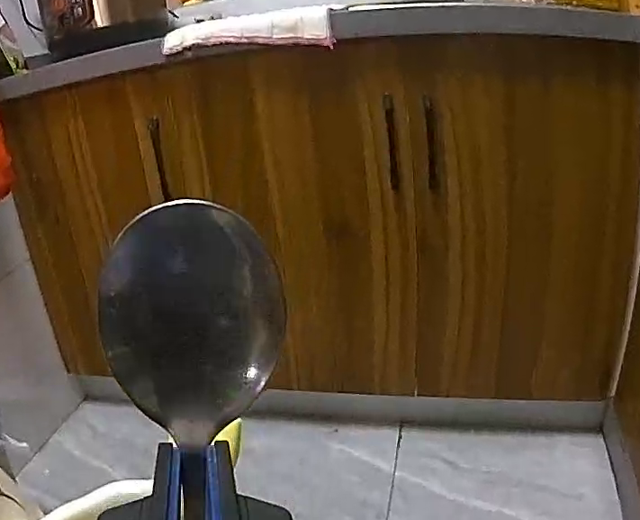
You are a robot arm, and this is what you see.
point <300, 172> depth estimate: 36.0 in
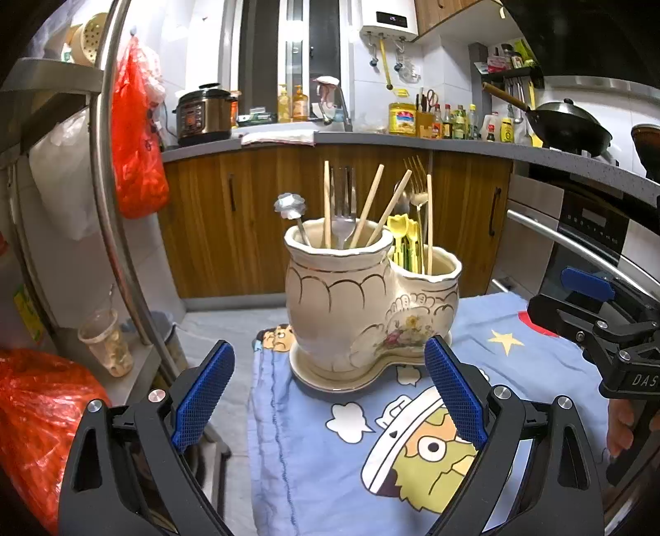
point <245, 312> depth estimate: 46.5 in
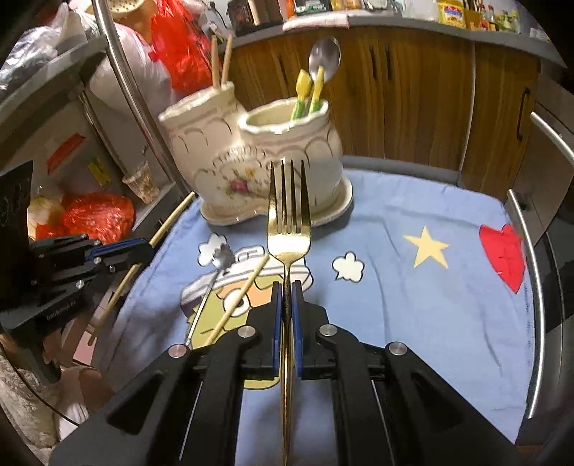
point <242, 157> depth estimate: 7.2 in
